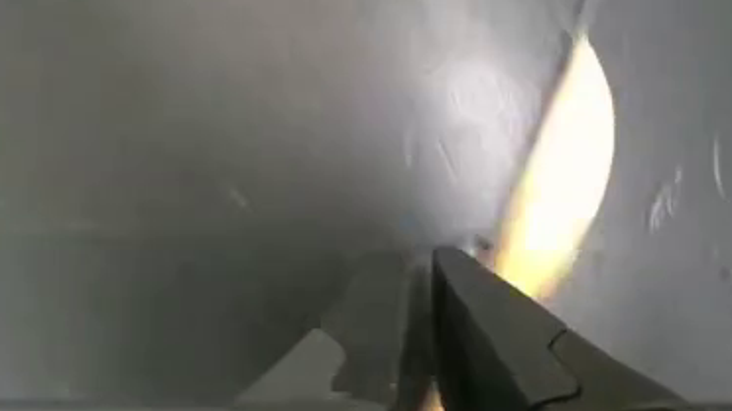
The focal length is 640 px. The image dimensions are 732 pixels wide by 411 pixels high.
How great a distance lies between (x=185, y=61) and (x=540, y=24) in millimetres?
73

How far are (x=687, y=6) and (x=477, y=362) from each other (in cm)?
9.7

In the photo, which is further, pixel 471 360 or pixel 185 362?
pixel 185 362

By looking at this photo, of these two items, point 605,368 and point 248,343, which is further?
point 248,343

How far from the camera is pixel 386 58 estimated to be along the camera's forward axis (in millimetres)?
130

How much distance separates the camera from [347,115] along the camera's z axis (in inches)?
5.10

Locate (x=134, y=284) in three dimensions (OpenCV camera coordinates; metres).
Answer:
(-0.046, 0.016, 0.128)

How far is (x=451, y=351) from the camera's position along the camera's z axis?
0.285 ft

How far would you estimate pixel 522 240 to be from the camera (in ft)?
0.422

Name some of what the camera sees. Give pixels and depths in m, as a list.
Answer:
- slim gold knife [559,174]: 0.129 m

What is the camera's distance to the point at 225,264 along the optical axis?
0.422 ft

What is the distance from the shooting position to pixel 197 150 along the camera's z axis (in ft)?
0.424

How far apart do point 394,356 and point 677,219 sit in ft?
0.283

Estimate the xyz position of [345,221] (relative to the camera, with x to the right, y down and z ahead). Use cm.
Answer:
(-0.4, 0.3, 12.9)

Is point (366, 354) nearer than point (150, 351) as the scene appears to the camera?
Yes

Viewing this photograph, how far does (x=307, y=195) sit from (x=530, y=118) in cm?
4.8

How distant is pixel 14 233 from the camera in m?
0.129

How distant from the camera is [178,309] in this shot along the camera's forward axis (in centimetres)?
12.8
